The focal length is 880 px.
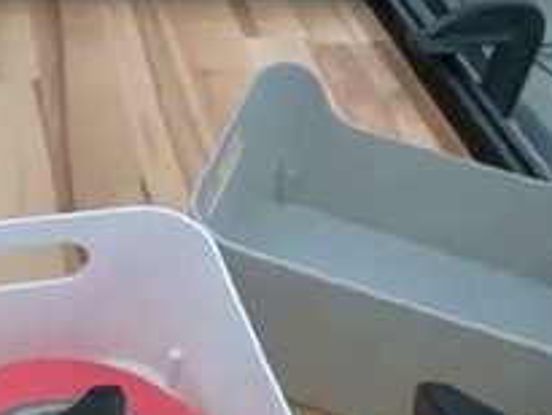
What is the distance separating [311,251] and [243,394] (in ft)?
0.518

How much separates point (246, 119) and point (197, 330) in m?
0.113

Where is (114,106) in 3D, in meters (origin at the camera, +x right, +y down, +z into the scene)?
(-0.095, -0.058, 0.506)

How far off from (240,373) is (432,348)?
75 mm

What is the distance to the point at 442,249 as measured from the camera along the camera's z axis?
459 millimetres

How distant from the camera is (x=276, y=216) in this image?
17.82 inches

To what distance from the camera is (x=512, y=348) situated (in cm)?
31.2

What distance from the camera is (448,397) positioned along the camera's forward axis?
0.102m

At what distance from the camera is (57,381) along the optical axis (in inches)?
12.48

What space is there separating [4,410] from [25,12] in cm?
33.5

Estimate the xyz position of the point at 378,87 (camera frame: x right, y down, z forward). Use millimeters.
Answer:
(64, -76, 578)

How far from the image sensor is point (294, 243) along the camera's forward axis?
17.45 inches

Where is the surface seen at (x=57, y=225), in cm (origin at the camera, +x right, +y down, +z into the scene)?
(-7.9, 0.6, 30.9)

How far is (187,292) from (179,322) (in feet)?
0.053

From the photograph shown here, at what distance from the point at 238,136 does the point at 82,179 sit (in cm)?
10.5

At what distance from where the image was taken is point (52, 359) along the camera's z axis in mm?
324

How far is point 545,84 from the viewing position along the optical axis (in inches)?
94.33

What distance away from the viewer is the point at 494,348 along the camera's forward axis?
315 mm
